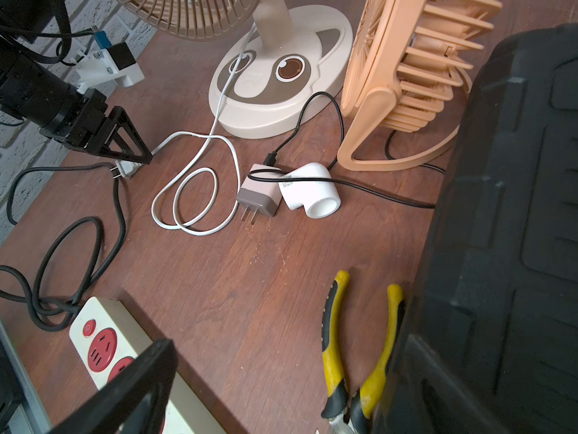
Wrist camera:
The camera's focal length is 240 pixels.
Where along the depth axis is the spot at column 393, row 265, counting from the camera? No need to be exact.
8in
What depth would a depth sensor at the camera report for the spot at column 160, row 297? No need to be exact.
11in
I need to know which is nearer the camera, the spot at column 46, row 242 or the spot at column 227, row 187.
the spot at column 227, row 187
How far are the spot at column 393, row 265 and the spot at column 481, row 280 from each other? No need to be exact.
3in
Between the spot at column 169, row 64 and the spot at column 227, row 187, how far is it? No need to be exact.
14in
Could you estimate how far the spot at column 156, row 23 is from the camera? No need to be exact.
9in
